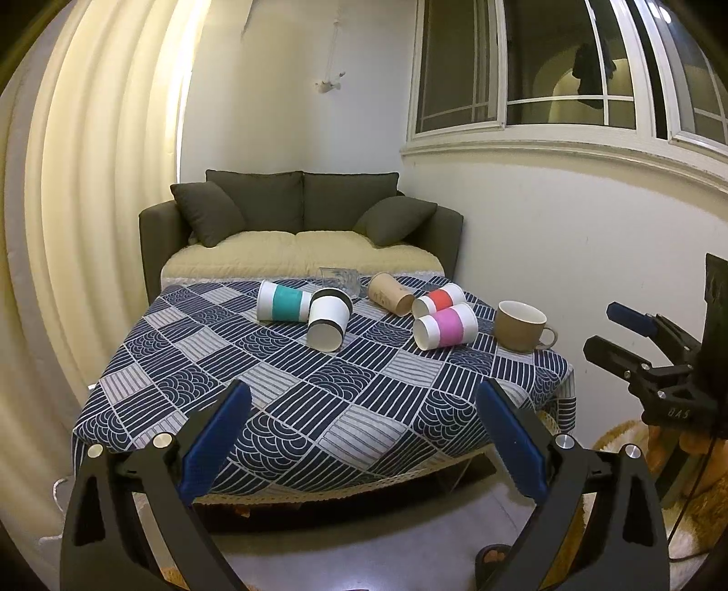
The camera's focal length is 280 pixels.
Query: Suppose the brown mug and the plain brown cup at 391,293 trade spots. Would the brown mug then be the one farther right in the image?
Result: no
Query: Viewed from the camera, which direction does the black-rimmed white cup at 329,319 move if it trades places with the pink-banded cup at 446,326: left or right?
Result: right
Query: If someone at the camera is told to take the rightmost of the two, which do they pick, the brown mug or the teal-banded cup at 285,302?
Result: the brown mug
